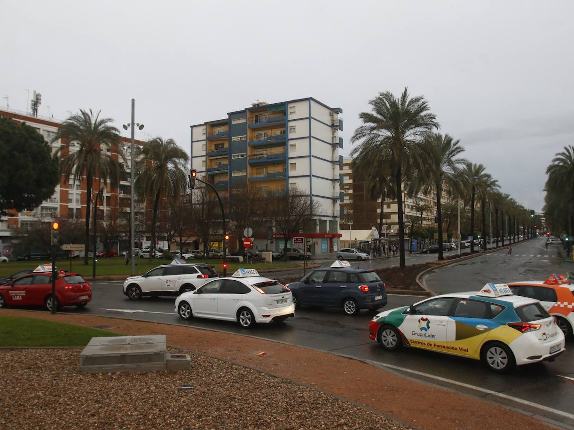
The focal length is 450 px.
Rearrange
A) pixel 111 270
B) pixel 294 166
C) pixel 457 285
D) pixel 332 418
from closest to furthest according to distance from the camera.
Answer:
pixel 332 418 → pixel 457 285 → pixel 111 270 → pixel 294 166

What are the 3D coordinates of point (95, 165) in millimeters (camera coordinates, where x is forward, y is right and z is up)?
(37866, -15988, 4136)

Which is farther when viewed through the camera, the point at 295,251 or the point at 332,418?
the point at 295,251

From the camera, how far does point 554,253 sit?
196 ft

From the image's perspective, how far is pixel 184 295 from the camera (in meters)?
13.9

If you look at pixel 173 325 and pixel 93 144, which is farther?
pixel 93 144

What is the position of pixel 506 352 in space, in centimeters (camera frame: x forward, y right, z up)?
(798, 384, -242)

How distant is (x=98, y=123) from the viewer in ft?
124

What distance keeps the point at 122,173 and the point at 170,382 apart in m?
38.7

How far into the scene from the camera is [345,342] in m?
10.7

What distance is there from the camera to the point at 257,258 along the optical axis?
5469 cm

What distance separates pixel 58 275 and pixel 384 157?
2036 cm

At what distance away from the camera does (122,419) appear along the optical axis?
510 centimetres

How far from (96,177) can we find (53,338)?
111 ft

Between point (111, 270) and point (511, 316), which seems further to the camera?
point (111, 270)

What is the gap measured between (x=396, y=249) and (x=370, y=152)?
41.8 m

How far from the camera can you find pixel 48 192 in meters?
39.2

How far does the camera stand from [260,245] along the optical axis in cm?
7300

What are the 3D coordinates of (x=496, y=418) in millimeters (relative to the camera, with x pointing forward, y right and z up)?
(5760, 2650, -2582)

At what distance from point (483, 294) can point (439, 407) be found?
10.9 ft

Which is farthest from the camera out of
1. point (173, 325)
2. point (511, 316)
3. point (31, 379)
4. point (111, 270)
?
point (111, 270)

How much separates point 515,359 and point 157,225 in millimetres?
54534

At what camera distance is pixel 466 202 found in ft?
218
